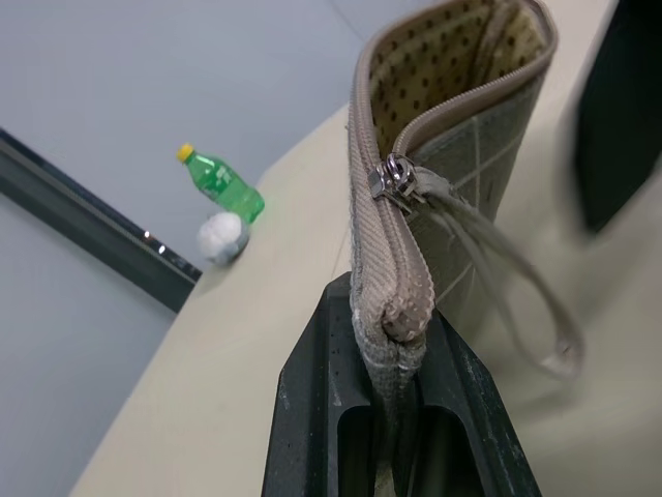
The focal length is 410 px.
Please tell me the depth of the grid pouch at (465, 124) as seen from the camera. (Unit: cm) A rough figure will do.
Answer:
11 cm
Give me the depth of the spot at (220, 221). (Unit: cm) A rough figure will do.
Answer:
61 cm
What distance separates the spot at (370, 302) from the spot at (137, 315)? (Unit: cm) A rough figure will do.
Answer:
89 cm
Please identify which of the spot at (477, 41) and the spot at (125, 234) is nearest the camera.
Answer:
the spot at (477, 41)
